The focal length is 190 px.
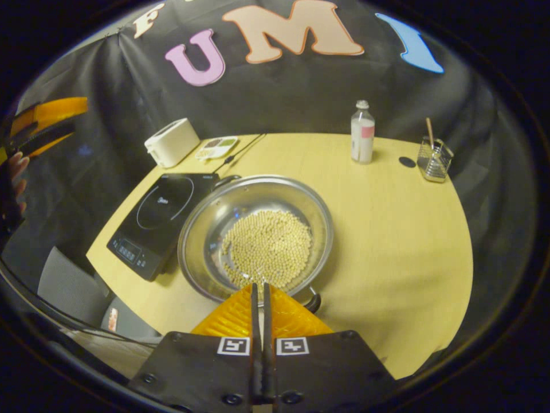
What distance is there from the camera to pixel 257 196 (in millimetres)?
365

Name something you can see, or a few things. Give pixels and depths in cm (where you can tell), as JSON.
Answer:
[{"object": "yellow tabletop", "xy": [396, 240], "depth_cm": 28.9}, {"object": "stick", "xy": [430, 132]}, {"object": "pot", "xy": [213, 218], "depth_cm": 34.1}]

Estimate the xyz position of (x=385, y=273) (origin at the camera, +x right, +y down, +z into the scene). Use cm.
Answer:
(19.1, 12.6, 25.2)

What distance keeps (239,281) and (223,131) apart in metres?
0.689

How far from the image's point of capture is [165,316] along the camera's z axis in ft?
0.780

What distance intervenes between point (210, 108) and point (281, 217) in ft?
1.989

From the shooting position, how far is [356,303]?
9.04 inches

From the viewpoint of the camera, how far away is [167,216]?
0.360m

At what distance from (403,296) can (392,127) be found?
58.7 centimetres

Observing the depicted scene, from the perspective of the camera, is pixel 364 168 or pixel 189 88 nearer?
pixel 364 168

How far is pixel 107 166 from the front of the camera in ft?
1.887

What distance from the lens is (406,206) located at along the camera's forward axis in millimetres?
335

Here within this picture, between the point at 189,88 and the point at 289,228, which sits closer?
the point at 289,228

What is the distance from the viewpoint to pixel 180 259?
250mm

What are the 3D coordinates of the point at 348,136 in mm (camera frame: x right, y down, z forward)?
(267, -286, 583)

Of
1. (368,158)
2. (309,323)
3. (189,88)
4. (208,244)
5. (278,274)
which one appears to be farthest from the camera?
(189,88)

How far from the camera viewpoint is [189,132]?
66.9cm

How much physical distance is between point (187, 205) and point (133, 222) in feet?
0.567
